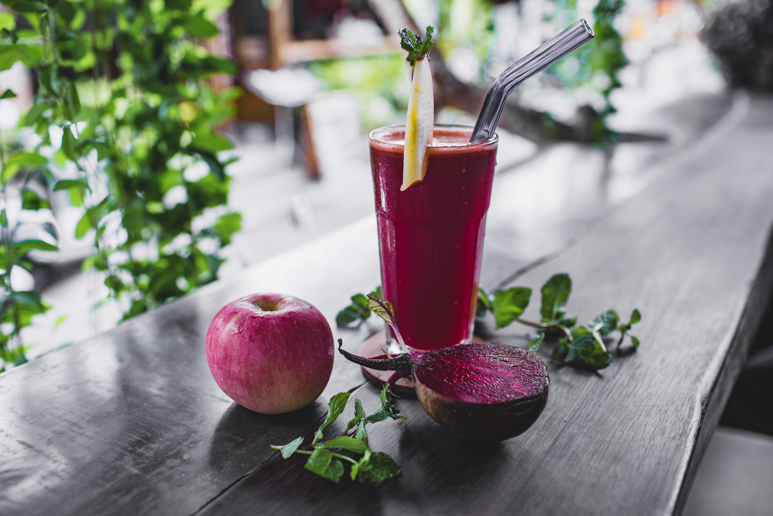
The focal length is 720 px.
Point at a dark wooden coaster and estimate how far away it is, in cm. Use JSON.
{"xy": [384, 376], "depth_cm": 48.1}
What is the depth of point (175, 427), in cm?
43.5
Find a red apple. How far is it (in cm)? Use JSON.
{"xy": [270, 352], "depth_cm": 42.6}
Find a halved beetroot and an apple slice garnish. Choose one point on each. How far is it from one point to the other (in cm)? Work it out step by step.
Halved beetroot: at (473, 386), depth: about 40.4 cm
Apple slice garnish: at (418, 107), depth: about 43.5 cm
Difference in the image plane: about 16.4 cm
Depth difference = 43.5 - 40.4 = 3.1 cm
Straight-line distance = sqrt(difference in the image plane^2 + depth difference^2) = sqrt(16.4^2 + 3.1^2) = 16.7 cm
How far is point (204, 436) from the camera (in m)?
0.426
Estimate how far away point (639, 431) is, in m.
0.428
